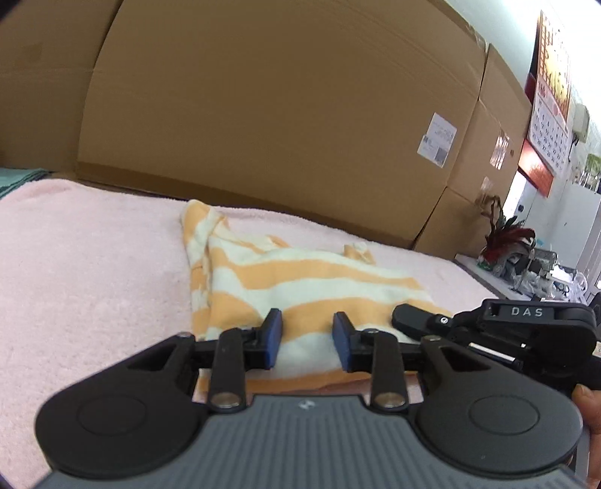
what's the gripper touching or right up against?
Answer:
a striped cloth
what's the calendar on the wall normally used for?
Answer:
keeping track of dates
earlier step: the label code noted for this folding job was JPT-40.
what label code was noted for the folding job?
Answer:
JPT-40
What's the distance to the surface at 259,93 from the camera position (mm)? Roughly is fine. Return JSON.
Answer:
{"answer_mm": 349}
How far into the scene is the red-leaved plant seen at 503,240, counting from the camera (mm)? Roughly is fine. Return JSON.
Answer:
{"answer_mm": 578}
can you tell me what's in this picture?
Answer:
a black gripper is up against a folded orange-and-white striped cloth on a pale pink fuzzy surface, with big cardboard boxes behind it.
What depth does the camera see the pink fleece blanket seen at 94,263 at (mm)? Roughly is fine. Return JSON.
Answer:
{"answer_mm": 176}
